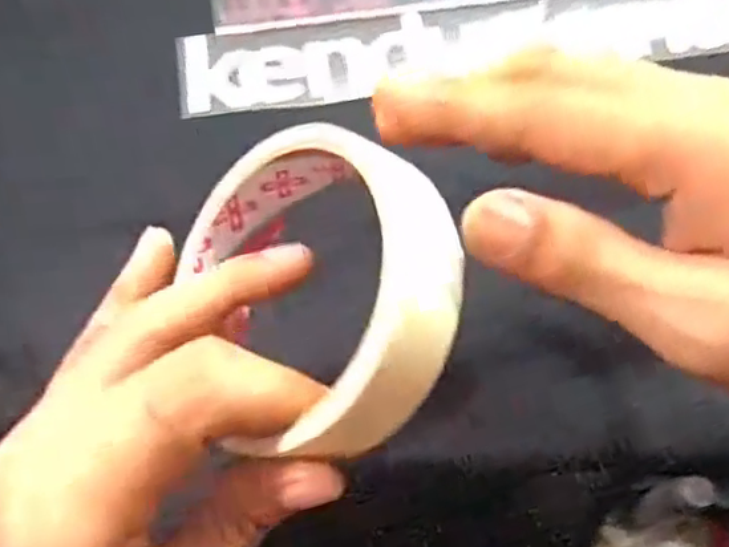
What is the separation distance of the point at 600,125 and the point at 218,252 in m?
0.119

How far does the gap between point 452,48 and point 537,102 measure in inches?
7.94

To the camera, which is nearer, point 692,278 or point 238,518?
point 692,278

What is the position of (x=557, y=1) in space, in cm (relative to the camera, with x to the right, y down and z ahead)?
(9.8, -13.8, 39.0)

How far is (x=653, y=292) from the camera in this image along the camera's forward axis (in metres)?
0.186

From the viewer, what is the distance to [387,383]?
0.660ft

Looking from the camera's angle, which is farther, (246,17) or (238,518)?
(246,17)

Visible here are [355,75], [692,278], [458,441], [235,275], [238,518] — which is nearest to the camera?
[692,278]

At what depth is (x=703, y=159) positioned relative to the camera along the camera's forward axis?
0.601 ft

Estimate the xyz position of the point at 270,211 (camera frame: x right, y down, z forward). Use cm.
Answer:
(-2.9, -1.9, 24.5)

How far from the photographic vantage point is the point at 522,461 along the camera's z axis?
470mm

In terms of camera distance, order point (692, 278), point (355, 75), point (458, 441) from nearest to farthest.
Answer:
point (692, 278) → point (355, 75) → point (458, 441)

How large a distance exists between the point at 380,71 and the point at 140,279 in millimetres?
188

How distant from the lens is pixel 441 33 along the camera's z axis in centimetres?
39.2

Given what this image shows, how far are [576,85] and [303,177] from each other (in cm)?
8.5

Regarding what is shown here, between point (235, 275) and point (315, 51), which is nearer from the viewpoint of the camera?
point (235, 275)

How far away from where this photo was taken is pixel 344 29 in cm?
39.1

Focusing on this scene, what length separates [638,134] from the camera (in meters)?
0.189

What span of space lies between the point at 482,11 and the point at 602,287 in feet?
0.808

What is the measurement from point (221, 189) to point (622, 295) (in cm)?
12.0

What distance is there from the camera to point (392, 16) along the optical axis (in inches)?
15.52

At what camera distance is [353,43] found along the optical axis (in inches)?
15.31

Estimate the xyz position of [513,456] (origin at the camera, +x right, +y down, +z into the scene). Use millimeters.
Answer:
(89, 108, 471)
